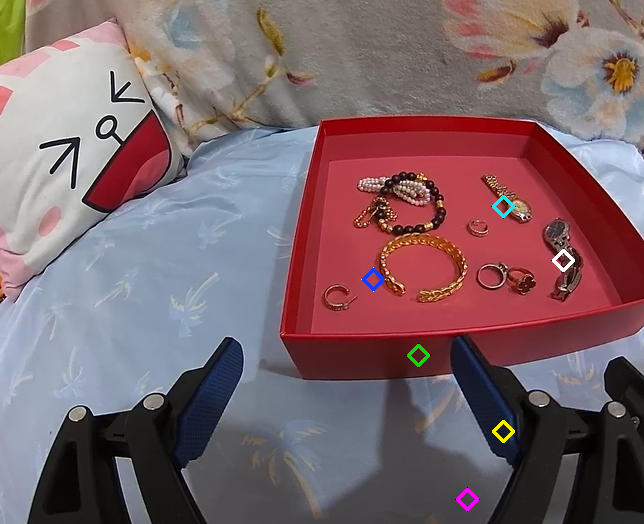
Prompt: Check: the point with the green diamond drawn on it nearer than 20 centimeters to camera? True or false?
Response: true

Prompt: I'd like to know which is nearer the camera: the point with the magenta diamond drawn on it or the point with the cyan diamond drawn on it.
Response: the point with the magenta diamond drawn on it

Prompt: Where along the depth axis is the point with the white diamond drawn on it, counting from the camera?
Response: 17.8 centimeters

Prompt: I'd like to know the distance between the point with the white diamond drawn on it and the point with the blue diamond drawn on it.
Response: 15.2 centimeters

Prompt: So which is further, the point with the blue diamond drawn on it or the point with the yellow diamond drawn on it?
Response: the point with the blue diamond drawn on it

